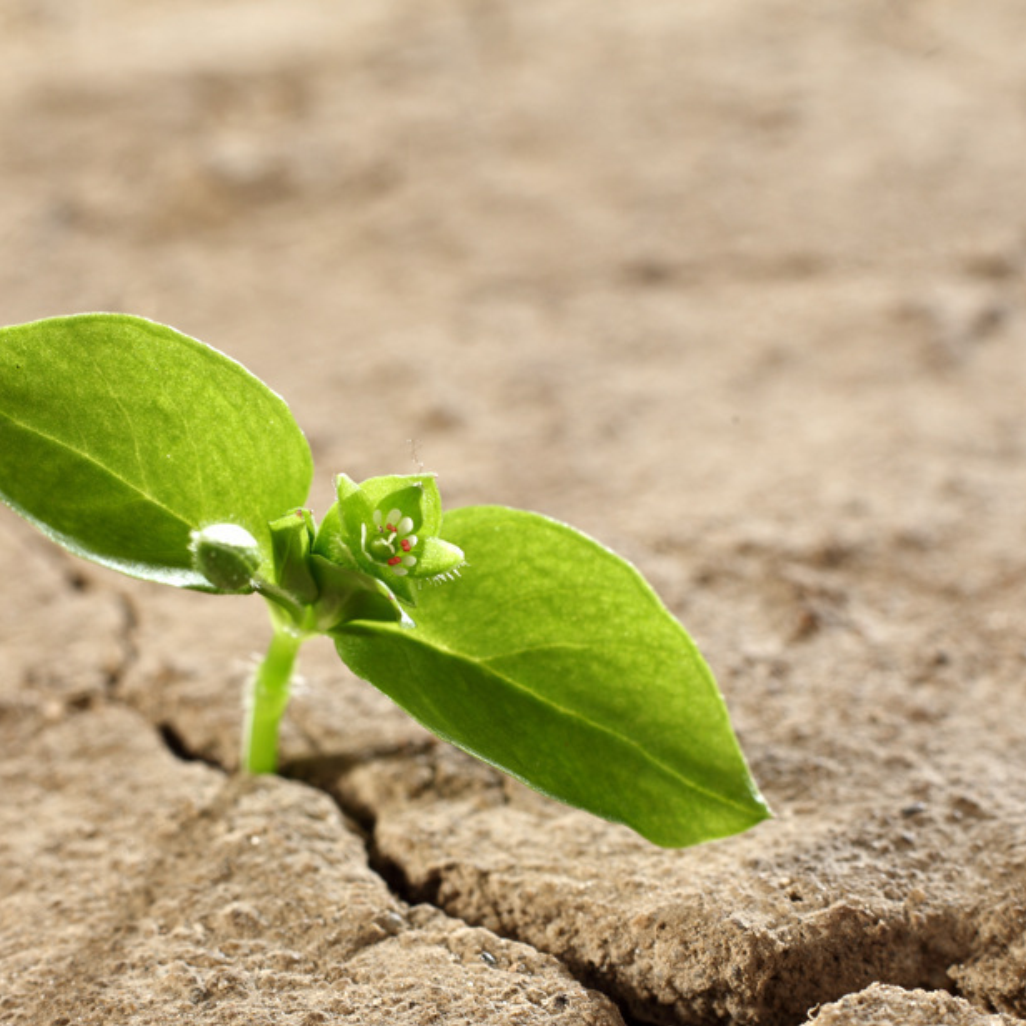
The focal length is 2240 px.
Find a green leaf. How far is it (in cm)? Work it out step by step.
Location: (565, 680)
Edges: (420, 588), (765, 815)
Size in the image = sqrt((765 - 420)^2 + (815 - 588)^2) = 413 px
Real size: about 1.7 cm
Depth = focal length * real size / size in the image = 2240 * 1.7 / 413 = 9.2 cm
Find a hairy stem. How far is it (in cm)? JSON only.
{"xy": [270, 698], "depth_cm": 10.2}
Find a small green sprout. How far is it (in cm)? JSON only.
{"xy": [348, 572], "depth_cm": 9.1}
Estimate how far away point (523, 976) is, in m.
0.096
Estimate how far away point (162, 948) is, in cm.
9.7
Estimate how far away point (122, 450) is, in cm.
9.1
